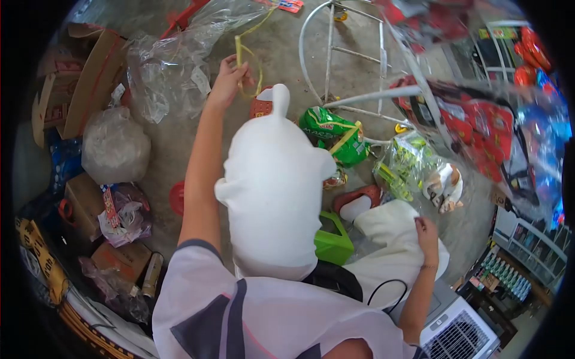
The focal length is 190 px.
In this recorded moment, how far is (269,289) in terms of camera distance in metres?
0.180

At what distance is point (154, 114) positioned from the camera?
14.52 inches

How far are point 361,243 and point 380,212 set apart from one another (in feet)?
0.663

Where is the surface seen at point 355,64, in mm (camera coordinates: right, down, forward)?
(237, -470, 591)

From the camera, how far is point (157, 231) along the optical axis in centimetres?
67.1

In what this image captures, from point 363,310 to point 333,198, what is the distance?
1.892ft

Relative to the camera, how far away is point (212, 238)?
11.17 inches

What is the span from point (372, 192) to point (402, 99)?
1.670 ft

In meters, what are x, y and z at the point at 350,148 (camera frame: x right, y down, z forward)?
(0.173, -0.110, 0.560)

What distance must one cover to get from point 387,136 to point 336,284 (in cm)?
65.5

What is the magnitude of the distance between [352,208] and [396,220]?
195 millimetres

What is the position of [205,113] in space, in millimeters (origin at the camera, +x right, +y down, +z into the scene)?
(-182, -142, 322)

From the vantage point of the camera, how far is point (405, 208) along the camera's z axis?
64.1 centimetres

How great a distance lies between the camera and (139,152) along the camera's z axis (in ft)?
1.430

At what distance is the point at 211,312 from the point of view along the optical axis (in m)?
0.121

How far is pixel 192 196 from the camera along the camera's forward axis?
0.945 ft

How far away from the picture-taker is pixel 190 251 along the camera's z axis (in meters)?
0.188
